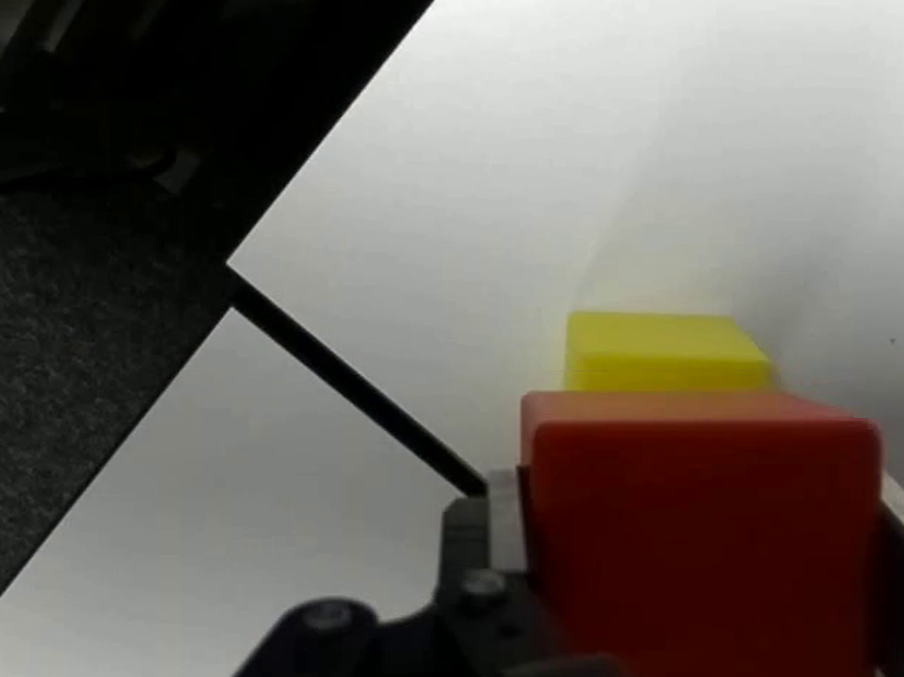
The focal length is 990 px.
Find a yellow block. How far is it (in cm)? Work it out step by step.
Pixel: (635, 350)
Endpoints: (567, 351), (761, 351)
Apparent size = 761 - 567 = 194 px
Real size ≈ 4.9 cm
Depth = focal length * real size / apparent size = 990 * 4.9 / 194 = 25.0 cm
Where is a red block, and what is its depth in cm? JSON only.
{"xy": [706, 491], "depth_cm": 14.7}
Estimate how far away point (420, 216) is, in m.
0.293
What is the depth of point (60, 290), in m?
1.097
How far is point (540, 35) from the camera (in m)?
0.276
